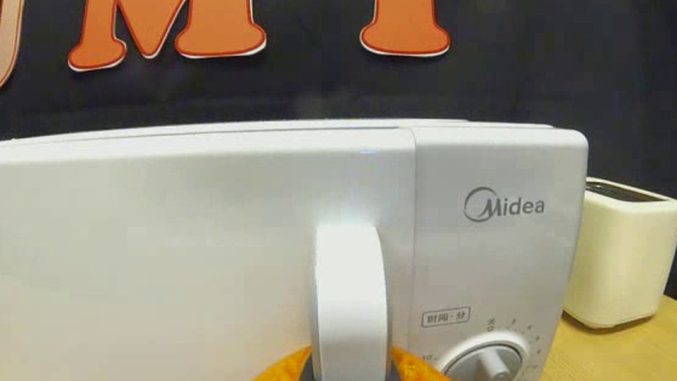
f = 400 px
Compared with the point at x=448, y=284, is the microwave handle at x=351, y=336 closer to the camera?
yes
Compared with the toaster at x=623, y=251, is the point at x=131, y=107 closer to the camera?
no
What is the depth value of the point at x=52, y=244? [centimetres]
approx. 12.0 centimetres
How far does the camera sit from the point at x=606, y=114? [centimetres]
approx. 55.5 centimetres
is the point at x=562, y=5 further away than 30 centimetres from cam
yes
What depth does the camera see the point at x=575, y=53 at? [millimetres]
approx. 603 millimetres
